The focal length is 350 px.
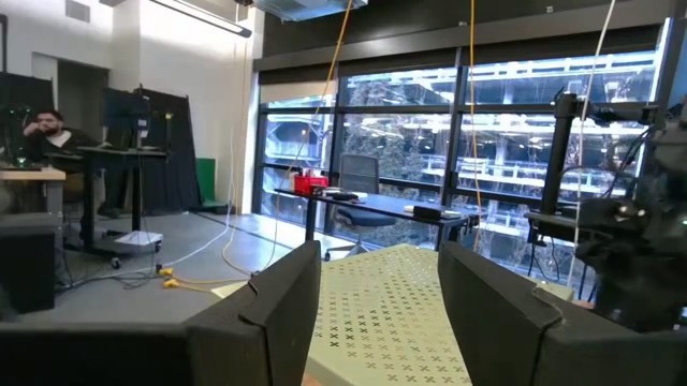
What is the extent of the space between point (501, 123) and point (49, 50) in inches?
204.79

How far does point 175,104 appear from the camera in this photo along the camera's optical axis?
4.537 m

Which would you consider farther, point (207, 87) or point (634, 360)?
point (207, 87)

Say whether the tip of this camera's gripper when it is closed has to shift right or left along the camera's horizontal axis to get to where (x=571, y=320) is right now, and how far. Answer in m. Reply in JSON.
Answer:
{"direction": "right", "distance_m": 0.029}

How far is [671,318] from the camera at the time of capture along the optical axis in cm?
38.1

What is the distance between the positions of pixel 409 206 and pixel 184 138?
3626mm

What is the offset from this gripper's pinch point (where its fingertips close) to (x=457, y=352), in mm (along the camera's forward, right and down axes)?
(136, 69, 92)

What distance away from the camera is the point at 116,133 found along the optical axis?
2825mm

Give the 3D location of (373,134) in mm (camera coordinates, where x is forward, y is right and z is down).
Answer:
(4054, 306, -721)

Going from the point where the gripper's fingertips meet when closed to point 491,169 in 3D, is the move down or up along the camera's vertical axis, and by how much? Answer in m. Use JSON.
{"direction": "up", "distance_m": 0.272}

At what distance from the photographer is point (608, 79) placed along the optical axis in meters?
2.781

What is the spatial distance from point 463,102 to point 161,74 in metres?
3.704

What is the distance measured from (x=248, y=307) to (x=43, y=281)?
2.816 m

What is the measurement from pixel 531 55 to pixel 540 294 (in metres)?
3.525

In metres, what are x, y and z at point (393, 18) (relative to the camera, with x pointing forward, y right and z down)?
(3.622, 0.489, -1.864)

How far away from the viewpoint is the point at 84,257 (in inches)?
116.58

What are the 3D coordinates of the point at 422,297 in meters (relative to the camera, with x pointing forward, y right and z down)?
(0.339, 0.074, 0.099)

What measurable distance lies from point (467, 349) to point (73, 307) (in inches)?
110.71

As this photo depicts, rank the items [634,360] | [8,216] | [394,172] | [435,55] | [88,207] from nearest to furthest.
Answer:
[634,360] → [8,216] → [88,207] → [435,55] → [394,172]

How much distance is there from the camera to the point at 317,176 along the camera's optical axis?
9.381 ft

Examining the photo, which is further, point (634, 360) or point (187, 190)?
point (187, 190)

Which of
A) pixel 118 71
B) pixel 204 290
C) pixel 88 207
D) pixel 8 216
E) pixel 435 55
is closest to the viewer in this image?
pixel 8 216

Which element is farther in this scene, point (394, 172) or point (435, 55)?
point (394, 172)

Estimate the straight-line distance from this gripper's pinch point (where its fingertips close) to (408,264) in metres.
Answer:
0.347

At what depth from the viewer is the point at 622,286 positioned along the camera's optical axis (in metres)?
0.403

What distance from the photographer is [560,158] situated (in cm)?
112.3

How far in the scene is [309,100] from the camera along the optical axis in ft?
14.886
